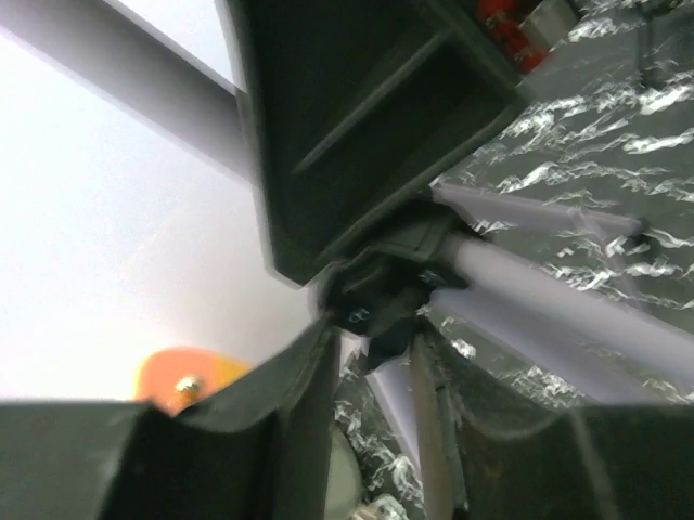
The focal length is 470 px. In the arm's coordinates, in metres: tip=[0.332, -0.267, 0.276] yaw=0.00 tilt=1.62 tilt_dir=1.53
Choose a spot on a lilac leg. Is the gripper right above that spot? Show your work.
Lilac leg: at (580, 314)
Going straight down, the gripper lands at: (373, 320)
Offset right in the picture: about 0.055 m
Offset up in the picture: about -0.015 m
Picture right, in the arm's axes = (cos(yaw), sin(yaw)) = (cos(0.00), sin(0.00)) = (1.000, 0.000)
Picture up, in the arm's axes = (-sin(yaw), cos(yaw)) = (0.000, 1.000)
Move = offset right * picture right + offset up * picture up = 0.055 * (1.000, 0.000) + (-0.015) * (0.000, 1.000) = (0.055, -0.015) m
New position = tip + move = (0.332, -0.267) + (0.055, -0.015) = (0.387, -0.282) m
Distance to move = sqrt(0.055^2 + (-0.015)^2) = 0.057 m
Lined up (within 0.02 m)? 0.057 >= 0.02, so no
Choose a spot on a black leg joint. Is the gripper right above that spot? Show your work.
Black leg joint: at (380, 298)
Going straight down, the gripper lands at: (373, 320)
Offset right in the picture: about 0.011 m
Offset up in the picture: about -0.002 m
Picture right, in the arm's axes = (cos(yaw), sin(yaw)) = (cos(0.00), sin(0.00)) = (1.000, 0.000)
Picture up, in the arm's axes = (-sin(yaw), cos(yaw)) = (0.000, 1.000)
Move = offset right * picture right + offset up * picture up = 0.011 * (1.000, 0.000) + (-0.002) * (0.000, 1.000) = (0.011, -0.002) m
New position = tip + move = (0.332, -0.267) + (0.011, -0.002) = (0.343, -0.269) m
Distance to move = sqrt(0.011^2 + (-0.002)^2) = 0.011 m
Lined up (within 0.02 m)? 0.011 < 0.02, so yes
